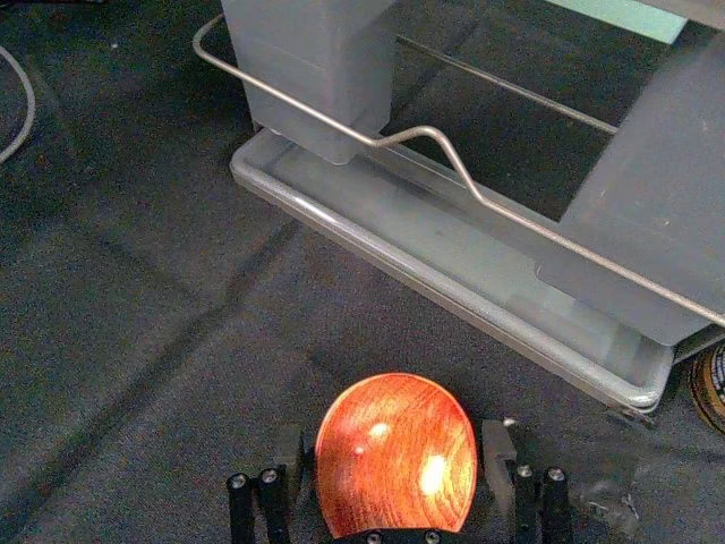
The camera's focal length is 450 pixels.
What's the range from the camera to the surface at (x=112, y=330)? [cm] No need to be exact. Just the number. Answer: 21
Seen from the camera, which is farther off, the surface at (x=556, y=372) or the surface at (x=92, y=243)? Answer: surface at (x=92, y=243)
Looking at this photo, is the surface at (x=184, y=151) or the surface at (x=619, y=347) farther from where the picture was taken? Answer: surface at (x=184, y=151)
